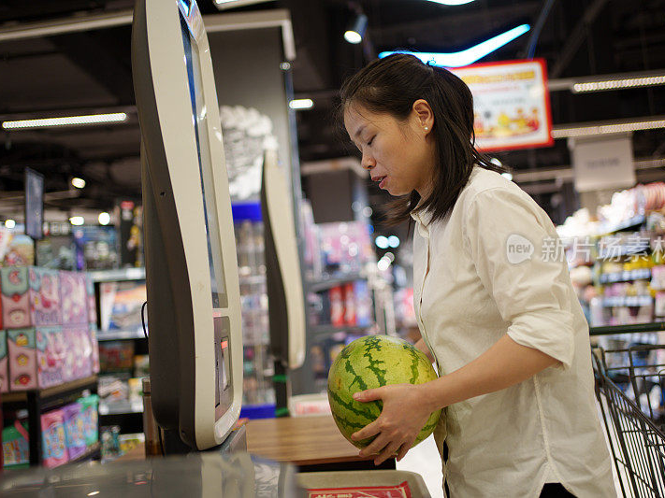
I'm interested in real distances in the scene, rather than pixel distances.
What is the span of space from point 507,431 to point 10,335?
10.8ft

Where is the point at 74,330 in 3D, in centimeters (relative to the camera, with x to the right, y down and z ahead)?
(-184, 58, 425)

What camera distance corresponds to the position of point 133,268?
19.4ft

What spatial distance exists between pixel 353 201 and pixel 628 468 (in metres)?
13.0

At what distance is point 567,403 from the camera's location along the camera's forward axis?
1.24 meters

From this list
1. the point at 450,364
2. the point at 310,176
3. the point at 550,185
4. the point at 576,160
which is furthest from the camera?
the point at 550,185

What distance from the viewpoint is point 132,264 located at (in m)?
6.07

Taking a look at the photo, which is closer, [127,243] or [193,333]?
[193,333]

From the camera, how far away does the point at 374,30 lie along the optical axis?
30.5 ft

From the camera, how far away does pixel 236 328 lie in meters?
1.43

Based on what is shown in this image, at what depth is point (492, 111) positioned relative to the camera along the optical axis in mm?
6032

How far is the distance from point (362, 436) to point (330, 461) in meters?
0.37

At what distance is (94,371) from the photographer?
459 cm

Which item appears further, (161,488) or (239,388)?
(239,388)

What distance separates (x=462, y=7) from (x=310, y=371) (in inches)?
230

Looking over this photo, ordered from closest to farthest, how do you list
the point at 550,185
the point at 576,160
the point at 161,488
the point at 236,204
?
1. the point at 161,488
2. the point at 236,204
3. the point at 576,160
4. the point at 550,185

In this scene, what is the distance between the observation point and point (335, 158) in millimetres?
14500

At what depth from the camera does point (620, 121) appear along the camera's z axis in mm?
12707

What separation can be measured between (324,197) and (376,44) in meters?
5.20

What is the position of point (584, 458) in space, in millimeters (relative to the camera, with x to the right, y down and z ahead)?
(514, 428, 1201)

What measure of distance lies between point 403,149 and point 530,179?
61.8 ft

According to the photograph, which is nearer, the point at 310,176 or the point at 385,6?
the point at 385,6

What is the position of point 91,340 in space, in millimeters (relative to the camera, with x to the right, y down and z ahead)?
(-1818, 691, 4479)
